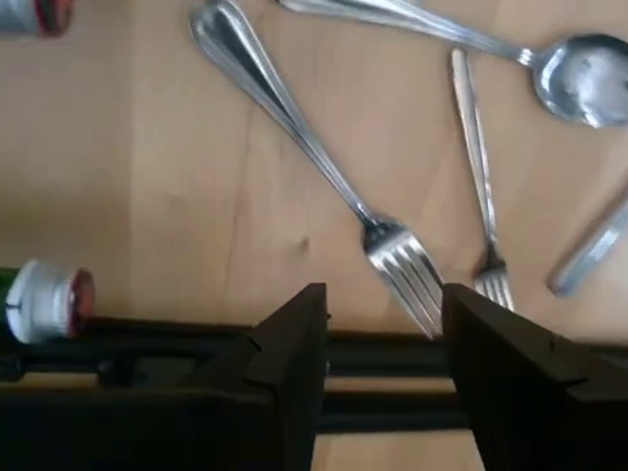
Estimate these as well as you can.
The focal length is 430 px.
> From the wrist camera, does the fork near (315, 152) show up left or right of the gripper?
Left.
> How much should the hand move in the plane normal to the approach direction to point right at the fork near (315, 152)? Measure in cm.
2.2 cm left, 2.2 cm up.
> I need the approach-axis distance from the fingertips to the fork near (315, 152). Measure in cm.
10.2 cm.
